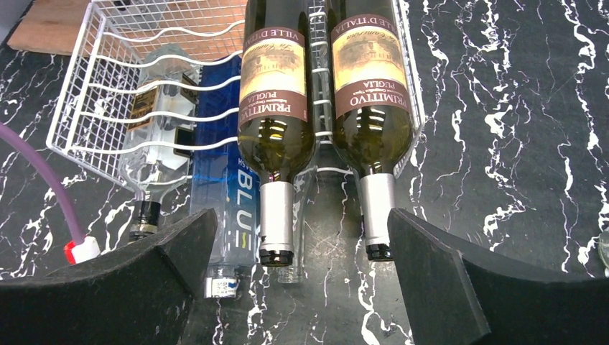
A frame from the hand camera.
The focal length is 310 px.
Query: I want to know how far the blue bottle at pixel (222,180) is from the camera.
Result: About 35.4 centimetres
Query: Is it the case that the surface at (491,16) lies farther from the camera than the surface at (490,118)?
Result: Yes
Query: Is the surface at (98,294) less than 3.8 centimetres away from where the picture was taken?
Result: No
Query: In this picture, how far from the camera is the surface at (482,305)?
Result: About 7.2 centimetres
